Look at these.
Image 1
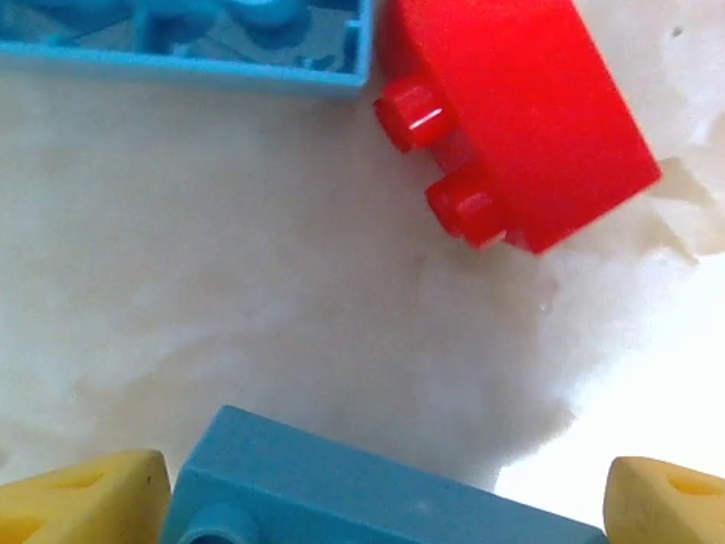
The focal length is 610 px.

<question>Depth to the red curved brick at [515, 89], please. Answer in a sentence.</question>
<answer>The z-distance from the camera to the red curved brick at [515, 89] is 7.2 cm.</answer>
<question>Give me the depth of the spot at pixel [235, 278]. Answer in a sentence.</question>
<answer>Along the camera's viewing axis, the spot at pixel [235, 278] is 10.5 cm out.</answer>
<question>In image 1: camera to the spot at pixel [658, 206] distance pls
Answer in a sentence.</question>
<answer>In camera coordinates, the spot at pixel [658, 206] has a depth of 10.8 cm.</answer>
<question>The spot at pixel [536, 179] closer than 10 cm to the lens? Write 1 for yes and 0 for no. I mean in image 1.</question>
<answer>1</answer>
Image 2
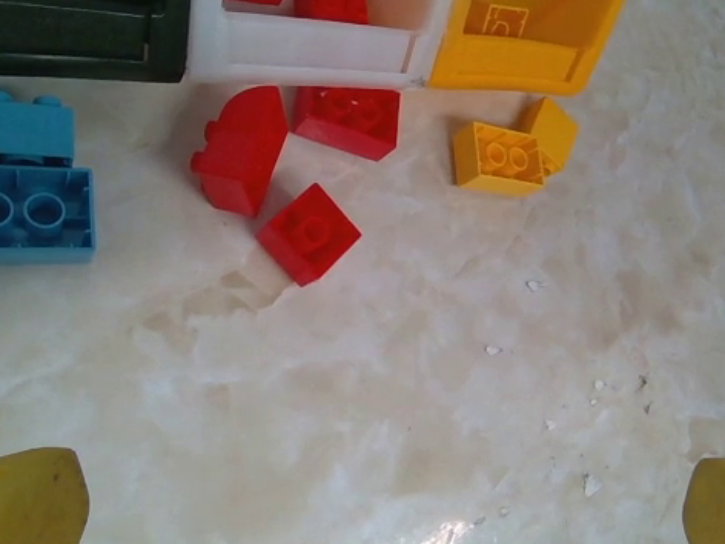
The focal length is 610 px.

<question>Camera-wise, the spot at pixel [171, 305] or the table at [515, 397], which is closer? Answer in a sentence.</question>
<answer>Of the spot at pixel [171, 305] and the table at [515, 397], the shallower in depth is the spot at pixel [171, 305].</answer>
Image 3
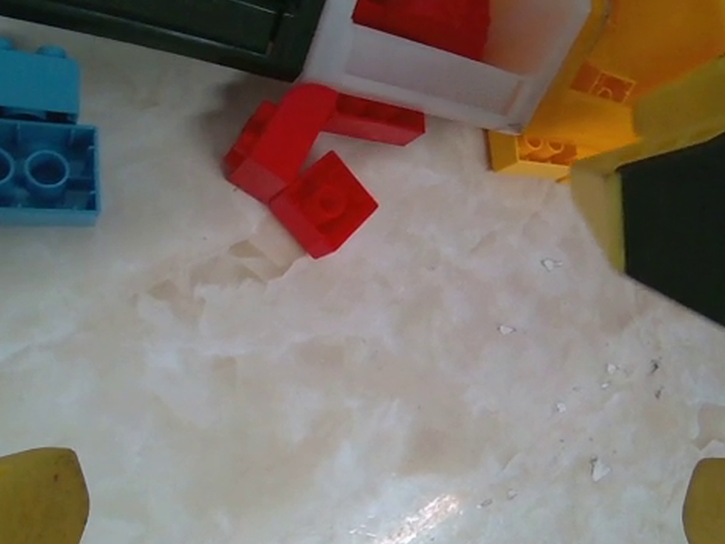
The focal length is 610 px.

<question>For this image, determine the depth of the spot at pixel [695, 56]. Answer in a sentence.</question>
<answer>The camera is separated from the spot at pixel [695, 56] by 32.6 cm.</answer>
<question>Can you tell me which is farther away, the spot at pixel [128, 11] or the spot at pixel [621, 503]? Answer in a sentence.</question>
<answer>Between the spot at pixel [128, 11] and the spot at pixel [621, 503], the more distant from the lens is the spot at pixel [621, 503].</answer>
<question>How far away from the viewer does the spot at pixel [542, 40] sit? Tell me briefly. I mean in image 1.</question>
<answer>The spot at pixel [542, 40] sits 7.2 cm from the camera.</answer>
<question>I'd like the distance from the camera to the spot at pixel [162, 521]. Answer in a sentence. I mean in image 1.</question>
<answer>Along the camera's viewing axis, the spot at pixel [162, 521] is 9.4 cm out.</answer>
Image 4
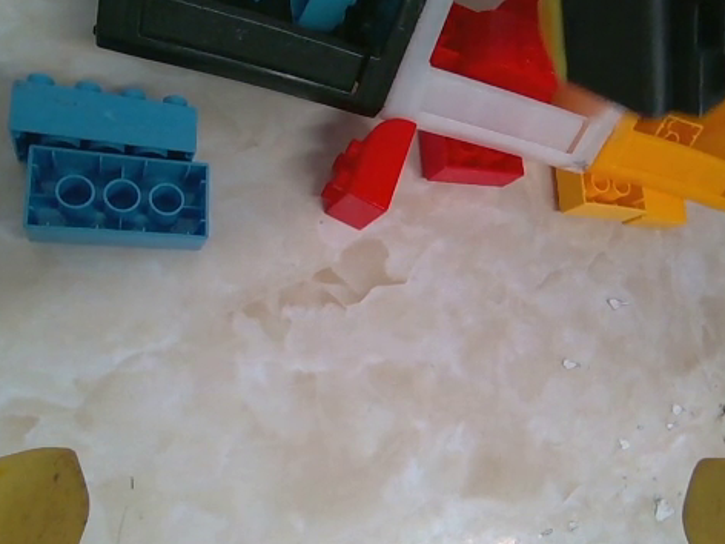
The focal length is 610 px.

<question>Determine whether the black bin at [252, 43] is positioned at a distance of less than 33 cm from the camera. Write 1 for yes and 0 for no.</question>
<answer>1</answer>
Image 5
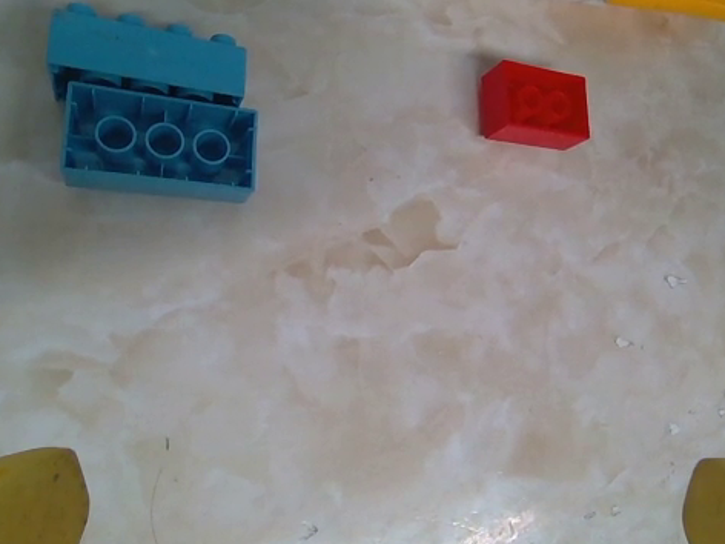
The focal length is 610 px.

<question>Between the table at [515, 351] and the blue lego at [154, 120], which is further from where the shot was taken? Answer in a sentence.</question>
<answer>Of the blue lego at [154, 120] and the table at [515, 351], the one farther from the camera is the table.</answer>
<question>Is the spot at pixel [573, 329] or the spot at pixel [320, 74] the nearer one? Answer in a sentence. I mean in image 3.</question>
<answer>The nearer to the camera, of the spot at pixel [573, 329] and the spot at pixel [320, 74], is the spot at pixel [320, 74].</answer>
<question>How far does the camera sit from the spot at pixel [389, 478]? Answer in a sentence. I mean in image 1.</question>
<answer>The z-distance from the camera to the spot at pixel [389, 478] is 8.9 cm.</answer>
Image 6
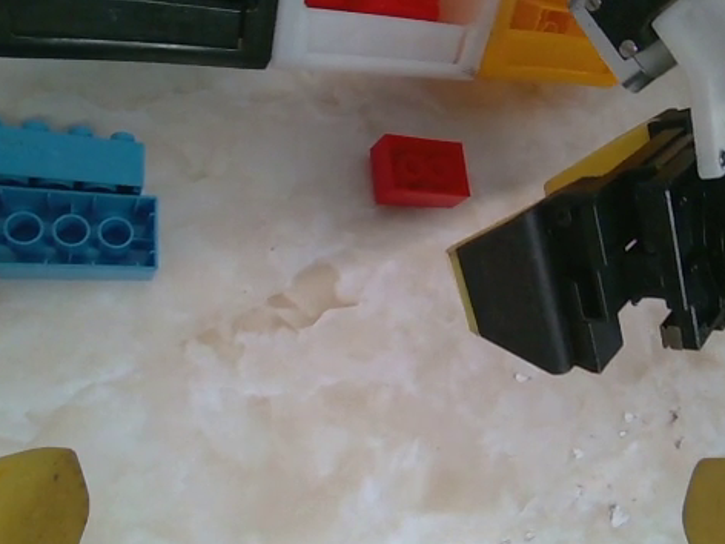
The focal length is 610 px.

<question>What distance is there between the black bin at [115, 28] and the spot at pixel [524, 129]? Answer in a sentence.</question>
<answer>Between the black bin at [115, 28] and the spot at pixel [524, 129], the distance is 24.8 cm.</answer>
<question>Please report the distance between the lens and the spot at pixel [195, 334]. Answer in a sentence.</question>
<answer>The distance from the camera to the spot at pixel [195, 334] is 26.7 cm.</answer>
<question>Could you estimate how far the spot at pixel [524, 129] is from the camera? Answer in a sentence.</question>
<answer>Looking through the camera, the spot at pixel [524, 129] is about 38.6 cm away.</answer>
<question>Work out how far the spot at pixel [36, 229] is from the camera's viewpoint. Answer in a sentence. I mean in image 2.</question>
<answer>In camera coordinates, the spot at pixel [36, 229] has a depth of 21.3 cm.</answer>
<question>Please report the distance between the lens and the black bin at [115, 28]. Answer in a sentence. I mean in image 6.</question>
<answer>The z-distance from the camera to the black bin at [115, 28] is 24.9 cm.</answer>
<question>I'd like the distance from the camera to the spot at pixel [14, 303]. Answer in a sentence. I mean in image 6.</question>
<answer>The camera sees the spot at pixel [14, 303] at a depth of 24.0 cm.</answer>
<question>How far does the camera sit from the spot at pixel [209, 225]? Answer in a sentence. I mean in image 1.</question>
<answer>The distance from the camera to the spot at pixel [209, 225] is 10.4 cm.</answer>
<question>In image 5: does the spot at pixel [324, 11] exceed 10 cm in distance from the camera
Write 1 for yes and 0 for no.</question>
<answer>1</answer>
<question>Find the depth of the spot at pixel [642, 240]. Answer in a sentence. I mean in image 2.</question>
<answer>Relative to the camera, the spot at pixel [642, 240] sits at a depth of 40.6 cm.</answer>
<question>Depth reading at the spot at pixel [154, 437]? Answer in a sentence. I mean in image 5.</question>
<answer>The distance between the lens and the spot at pixel [154, 437] is 21.9 cm.</answer>
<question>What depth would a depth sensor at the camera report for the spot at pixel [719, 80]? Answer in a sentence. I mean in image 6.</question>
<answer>In camera coordinates, the spot at pixel [719, 80] has a depth of 18.1 cm.</answer>
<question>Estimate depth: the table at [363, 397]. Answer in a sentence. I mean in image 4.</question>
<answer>From the lens, the table at [363, 397] is about 27.3 cm away.</answer>
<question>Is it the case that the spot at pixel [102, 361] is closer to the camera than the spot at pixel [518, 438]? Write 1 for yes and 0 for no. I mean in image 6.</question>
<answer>1</answer>
